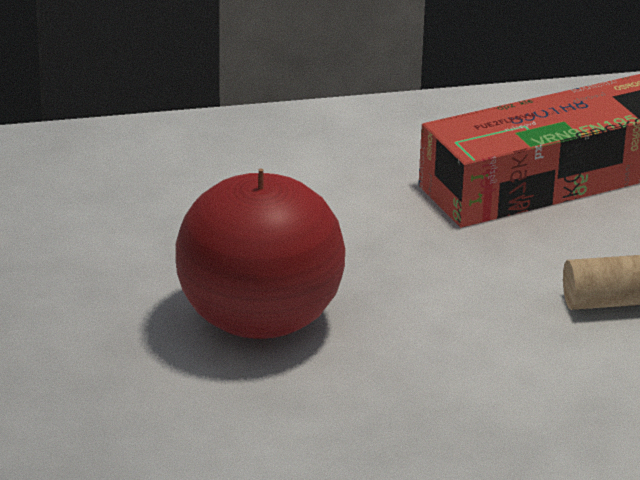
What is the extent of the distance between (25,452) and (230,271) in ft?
0.417

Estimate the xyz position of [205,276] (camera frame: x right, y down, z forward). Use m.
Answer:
(-0.054, 0.017, 1.065)

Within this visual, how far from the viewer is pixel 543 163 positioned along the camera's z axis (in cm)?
119.4

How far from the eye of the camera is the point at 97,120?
1.280m

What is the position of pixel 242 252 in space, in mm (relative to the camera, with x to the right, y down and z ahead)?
(-36, 6, 1056)

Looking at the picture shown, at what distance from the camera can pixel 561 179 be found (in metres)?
1.206

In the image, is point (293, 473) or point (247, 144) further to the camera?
point (247, 144)

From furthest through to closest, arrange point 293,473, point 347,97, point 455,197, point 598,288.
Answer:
point 347,97
point 455,197
point 598,288
point 293,473

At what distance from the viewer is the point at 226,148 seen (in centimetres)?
125.7

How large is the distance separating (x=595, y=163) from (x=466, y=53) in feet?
6.248

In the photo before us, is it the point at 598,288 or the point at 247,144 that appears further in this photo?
the point at 247,144

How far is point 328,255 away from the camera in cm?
107.1

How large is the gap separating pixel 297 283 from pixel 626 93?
0.269 m

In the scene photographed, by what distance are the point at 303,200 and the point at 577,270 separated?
5.69 inches

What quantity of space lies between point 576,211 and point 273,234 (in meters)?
0.219

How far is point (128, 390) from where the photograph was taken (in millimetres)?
1065

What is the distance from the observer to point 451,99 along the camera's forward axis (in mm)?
1309

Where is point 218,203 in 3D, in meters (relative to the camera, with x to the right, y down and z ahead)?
(-0.048, -0.017, 1.072)

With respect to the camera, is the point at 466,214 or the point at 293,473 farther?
the point at 466,214

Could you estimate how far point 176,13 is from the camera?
95.61 inches

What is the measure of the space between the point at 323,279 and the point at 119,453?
13.0 cm

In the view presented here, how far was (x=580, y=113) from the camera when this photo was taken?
121.7 centimetres

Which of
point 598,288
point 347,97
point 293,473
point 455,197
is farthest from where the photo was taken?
point 347,97
